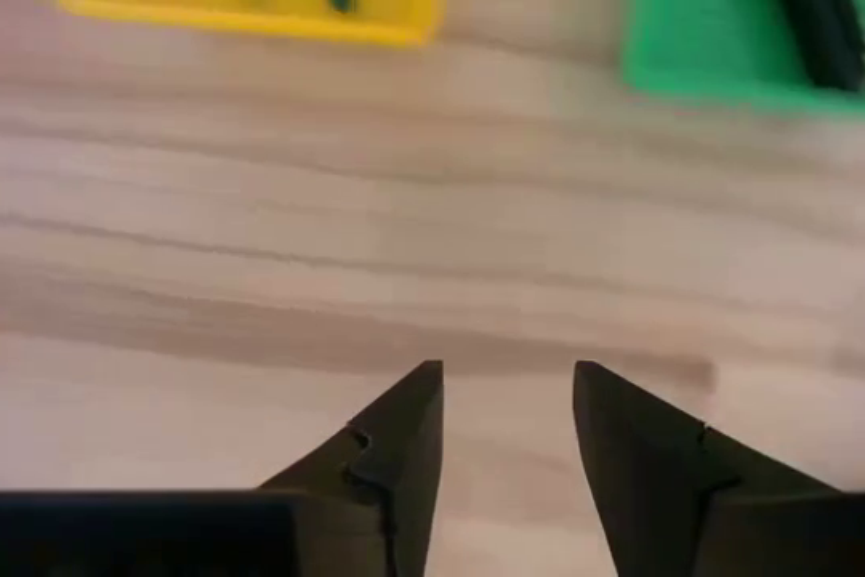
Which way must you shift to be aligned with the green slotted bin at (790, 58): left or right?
right
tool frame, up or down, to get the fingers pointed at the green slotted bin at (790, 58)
up
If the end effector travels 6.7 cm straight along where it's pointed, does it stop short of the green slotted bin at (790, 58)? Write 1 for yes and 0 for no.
1
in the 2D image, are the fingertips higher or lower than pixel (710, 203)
lower
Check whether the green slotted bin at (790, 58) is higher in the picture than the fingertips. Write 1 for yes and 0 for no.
1
